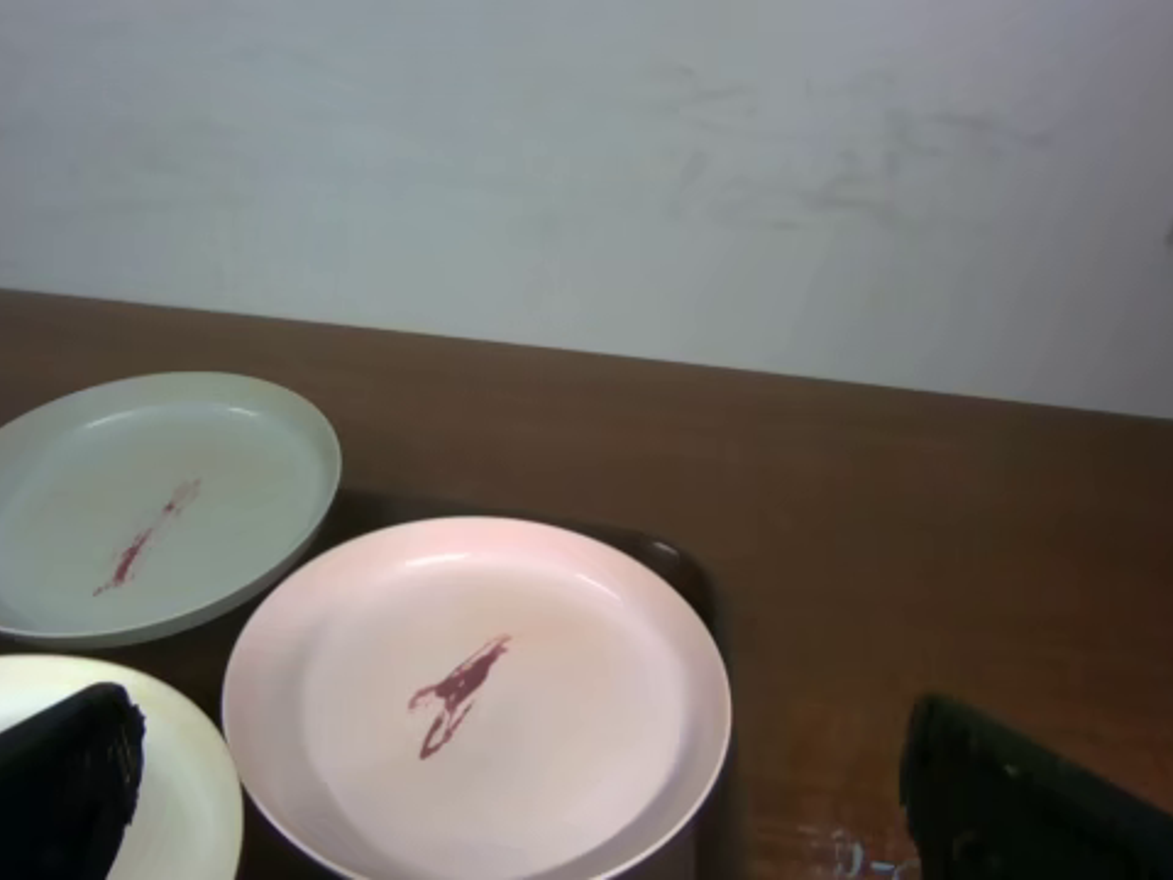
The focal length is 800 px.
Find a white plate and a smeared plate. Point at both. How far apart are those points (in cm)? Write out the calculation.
White plate: at (477, 685), depth ≈ 31.3 cm
Smeared plate: at (123, 514), depth ≈ 38.3 cm
Offset across the image ≈ 18.6 cm
Depth offset = 38.3 − 31.3 = 7.0 cm
Total distance = √(offset across the image² + depth offset²) = √(18.6² + 7.0²) = 19.9 cm
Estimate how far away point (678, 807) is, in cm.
25.6
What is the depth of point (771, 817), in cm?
27.6
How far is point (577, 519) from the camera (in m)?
0.429
